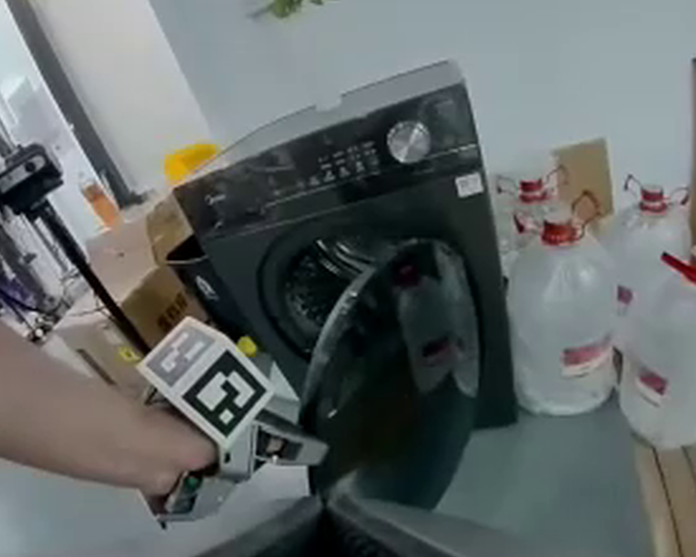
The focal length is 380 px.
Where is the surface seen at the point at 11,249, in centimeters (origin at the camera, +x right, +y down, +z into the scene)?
(-264.6, -28.8, 242.6)

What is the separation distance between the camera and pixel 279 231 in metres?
0.715

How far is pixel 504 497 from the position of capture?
2.573ft

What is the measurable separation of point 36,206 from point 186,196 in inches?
23.23

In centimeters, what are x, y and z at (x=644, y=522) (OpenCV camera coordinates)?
(64.6, 50.5, 61.4)

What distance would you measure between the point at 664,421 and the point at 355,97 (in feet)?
3.456

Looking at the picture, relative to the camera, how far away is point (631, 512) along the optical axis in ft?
2.103

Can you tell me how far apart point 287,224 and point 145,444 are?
50.8 cm

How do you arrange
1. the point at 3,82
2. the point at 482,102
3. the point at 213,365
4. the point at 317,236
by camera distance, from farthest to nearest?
the point at 3,82 → the point at 482,102 → the point at 317,236 → the point at 213,365

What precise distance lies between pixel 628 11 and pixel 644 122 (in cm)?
35.2

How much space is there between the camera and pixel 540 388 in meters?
0.872

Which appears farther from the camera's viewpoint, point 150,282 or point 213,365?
point 150,282

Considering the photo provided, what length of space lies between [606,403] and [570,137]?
0.826 meters

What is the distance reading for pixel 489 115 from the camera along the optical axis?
1162 mm

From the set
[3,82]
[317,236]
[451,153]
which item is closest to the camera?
[451,153]

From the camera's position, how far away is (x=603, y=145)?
111.5 cm

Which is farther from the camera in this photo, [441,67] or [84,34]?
[84,34]

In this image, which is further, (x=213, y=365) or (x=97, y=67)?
(x=97, y=67)

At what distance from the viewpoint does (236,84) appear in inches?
49.85

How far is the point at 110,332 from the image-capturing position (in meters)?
1.383

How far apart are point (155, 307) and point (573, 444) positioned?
158.6 cm

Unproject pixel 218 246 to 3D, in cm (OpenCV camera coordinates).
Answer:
(-26.9, -6.9, 77.6)

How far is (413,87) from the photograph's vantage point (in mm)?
630
